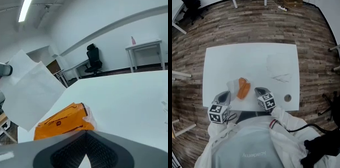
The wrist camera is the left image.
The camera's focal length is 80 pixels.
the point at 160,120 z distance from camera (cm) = 11
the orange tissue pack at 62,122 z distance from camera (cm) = 15
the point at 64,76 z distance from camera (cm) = 408
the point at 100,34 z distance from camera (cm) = 208
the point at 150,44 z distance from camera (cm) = 117
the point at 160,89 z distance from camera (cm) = 18
